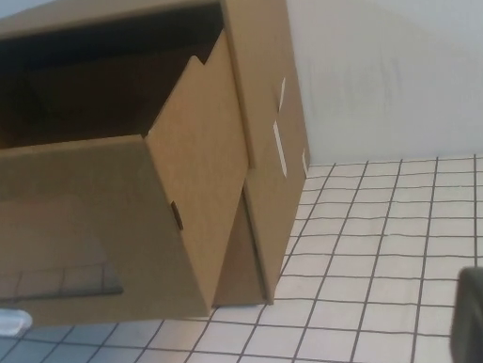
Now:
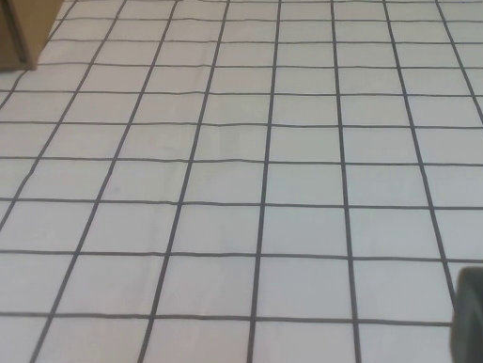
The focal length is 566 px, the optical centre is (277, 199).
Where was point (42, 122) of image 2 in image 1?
[281, 357]
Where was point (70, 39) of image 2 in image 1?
[297, 275]
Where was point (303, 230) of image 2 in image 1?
out of view
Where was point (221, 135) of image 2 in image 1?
out of view
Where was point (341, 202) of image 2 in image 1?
out of view
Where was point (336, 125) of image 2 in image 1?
out of view
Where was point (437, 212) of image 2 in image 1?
out of view
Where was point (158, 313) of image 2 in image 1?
out of view
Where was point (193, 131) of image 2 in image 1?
out of view
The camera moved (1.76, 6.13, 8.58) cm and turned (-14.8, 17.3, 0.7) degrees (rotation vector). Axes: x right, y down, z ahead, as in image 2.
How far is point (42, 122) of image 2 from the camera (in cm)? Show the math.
Same point in image 1: (281, 357)
Lens distortion: small
Corrected for the turn = (281, 357) rotated by (14.8, -17.3, -0.7) degrees = (108, 210)
Shift in y = 210 - 122 = 88 px
Pixels from centre = 210 - 199 = 11 px
Depth = (focal length * move down - pixels from centre * move ahead) / shift = (566 * 6.13 - 11 * 8.58) / 88 = (3469.58 - 94.38) / 88 = 3375.2 / 88 = 38.4 cm
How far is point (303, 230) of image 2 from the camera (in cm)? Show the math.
Same point in image 1: out of view, so can't triangulate
Estimated depth: about 30.9 cm
